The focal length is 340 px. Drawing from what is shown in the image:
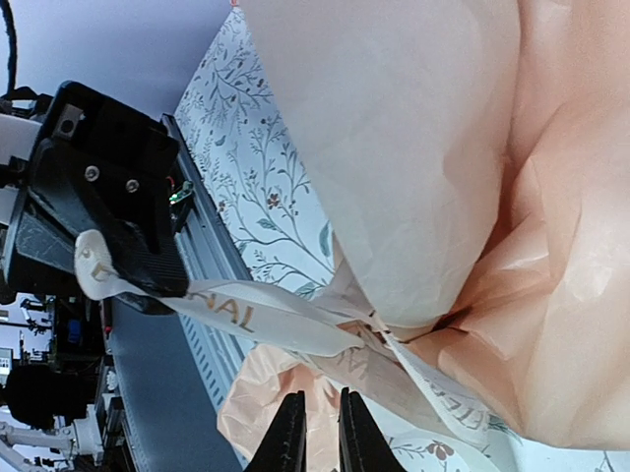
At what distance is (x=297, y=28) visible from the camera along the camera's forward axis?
2.64 inches

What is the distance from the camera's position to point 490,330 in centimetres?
10.8

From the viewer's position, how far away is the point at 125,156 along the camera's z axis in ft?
0.458

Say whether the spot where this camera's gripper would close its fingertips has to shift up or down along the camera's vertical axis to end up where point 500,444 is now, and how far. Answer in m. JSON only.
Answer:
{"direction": "down", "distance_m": 0.062}

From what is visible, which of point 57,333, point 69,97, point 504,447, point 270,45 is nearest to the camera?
point 270,45

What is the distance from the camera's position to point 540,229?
0.102 metres

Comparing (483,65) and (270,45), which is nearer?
(270,45)

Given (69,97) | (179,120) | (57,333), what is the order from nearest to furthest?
(69,97) → (179,120) → (57,333)

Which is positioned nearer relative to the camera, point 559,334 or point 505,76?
point 559,334

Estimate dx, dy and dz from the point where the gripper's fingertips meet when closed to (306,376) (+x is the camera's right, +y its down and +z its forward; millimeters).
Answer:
(-7, 31, 92)

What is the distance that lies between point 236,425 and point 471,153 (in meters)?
0.212

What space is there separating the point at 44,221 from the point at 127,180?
0.042 m

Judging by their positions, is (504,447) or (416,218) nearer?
(416,218)

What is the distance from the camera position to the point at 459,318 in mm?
133

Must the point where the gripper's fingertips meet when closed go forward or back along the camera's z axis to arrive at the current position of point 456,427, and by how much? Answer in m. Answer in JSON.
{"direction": "forward", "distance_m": 0.024}

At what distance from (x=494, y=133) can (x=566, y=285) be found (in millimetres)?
59

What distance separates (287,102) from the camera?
7.2 cm

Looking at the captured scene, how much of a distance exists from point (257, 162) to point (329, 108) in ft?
0.873

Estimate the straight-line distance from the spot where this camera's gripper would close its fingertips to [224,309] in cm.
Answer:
4.5

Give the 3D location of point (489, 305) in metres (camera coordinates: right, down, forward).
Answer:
(0.068, 0.028, 0.119)

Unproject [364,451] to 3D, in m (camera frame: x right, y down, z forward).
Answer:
(0.010, 0.047, 0.061)

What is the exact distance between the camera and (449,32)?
0.268 feet

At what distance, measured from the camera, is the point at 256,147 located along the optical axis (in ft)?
1.107

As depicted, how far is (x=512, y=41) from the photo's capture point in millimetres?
99

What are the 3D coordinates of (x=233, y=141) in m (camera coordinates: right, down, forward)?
(-0.097, -0.109, 0.373)

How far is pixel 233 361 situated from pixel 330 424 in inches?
6.51

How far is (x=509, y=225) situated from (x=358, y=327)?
0.257 ft
